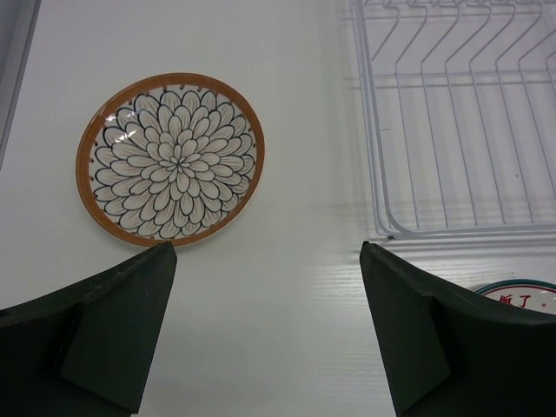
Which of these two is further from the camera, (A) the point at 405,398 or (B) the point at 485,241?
(B) the point at 485,241

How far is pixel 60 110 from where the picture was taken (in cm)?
42.0

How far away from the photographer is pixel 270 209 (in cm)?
37.9

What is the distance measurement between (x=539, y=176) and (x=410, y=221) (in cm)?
16.3

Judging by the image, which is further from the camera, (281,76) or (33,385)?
(281,76)

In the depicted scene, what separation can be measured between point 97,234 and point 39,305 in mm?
327

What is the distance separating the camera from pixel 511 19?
45.0cm

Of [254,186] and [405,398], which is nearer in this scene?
[405,398]

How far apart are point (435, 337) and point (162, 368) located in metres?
0.323

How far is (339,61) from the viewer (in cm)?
43.6

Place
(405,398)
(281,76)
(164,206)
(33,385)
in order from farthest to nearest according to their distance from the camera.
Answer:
1. (281,76)
2. (164,206)
3. (405,398)
4. (33,385)

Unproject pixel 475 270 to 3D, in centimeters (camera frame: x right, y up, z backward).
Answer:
(20.5, -6.5, -35.6)

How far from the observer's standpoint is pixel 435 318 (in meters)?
0.078

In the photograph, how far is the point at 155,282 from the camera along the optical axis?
127 millimetres

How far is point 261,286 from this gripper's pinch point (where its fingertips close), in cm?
21.6

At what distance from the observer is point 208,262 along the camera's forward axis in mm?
363

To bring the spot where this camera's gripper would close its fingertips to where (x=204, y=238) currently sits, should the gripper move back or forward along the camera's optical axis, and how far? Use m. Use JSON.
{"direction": "forward", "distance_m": 0.195}

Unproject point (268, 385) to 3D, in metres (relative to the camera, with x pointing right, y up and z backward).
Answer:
(-0.012, -0.170, -0.327)

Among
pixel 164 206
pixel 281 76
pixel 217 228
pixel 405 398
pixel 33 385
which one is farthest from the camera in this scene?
pixel 281 76

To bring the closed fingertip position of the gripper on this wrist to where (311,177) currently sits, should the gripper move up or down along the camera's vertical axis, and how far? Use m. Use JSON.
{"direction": "up", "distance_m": 0.054}

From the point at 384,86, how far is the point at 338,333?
0.299 meters

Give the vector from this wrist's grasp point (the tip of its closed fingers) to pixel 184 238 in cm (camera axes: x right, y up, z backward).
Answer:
(-9.2, -1.2, -19.9)

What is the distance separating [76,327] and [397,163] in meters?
0.372

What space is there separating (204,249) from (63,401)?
294 millimetres

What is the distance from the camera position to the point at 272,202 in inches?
15.01

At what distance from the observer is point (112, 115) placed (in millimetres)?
382

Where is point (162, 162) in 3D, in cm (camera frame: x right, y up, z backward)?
(-13.6, 5.3, -38.9)
